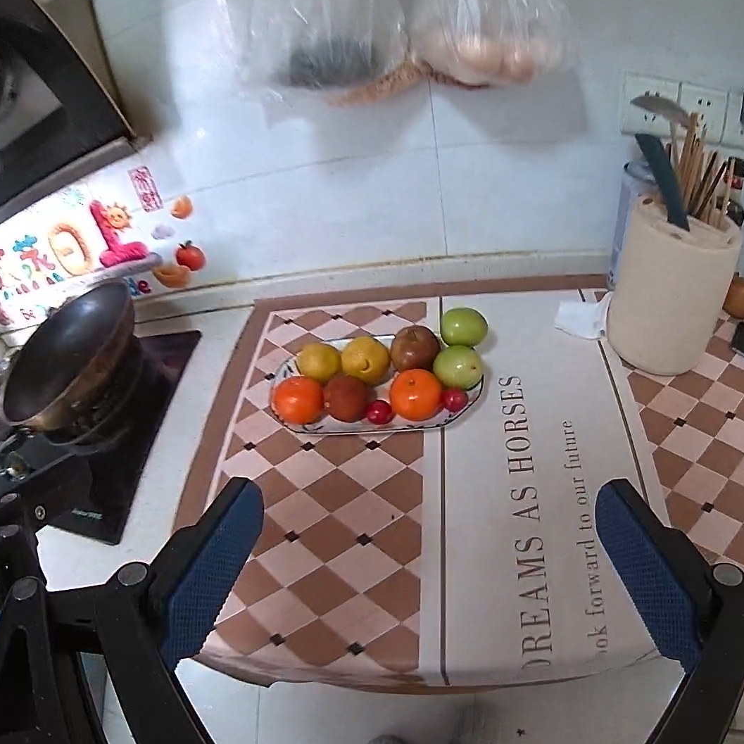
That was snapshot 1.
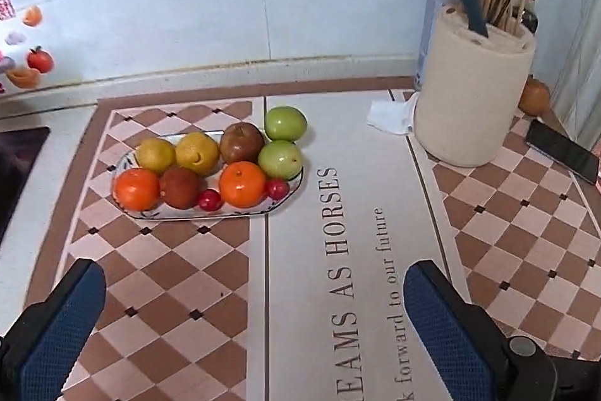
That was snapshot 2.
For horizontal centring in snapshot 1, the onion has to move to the left.
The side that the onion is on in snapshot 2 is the right.
